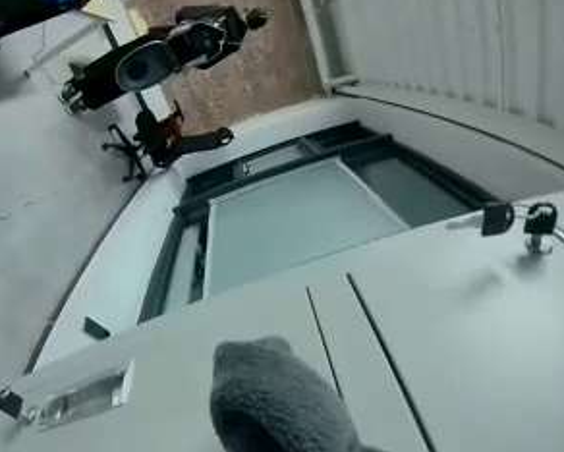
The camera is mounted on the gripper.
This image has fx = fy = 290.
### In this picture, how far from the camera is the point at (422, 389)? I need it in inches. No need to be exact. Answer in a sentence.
Seen from the camera, the point at (422, 389) lies at a depth of 4 in.

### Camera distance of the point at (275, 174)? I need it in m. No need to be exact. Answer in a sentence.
The estimated depth of the point at (275, 174) from the camera is 2.99 m.

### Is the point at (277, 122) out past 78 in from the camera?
Yes.

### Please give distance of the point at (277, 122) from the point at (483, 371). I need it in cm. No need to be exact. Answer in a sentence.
The segment joining the point at (277, 122) and the point at (483, 371) has a length of 380 cm.

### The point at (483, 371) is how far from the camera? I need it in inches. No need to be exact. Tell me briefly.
The depth of the point at (483, 371) is 4 in.

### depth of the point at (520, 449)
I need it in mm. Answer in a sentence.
The distance between the lens and the point at (520, 449) is 71 mm.

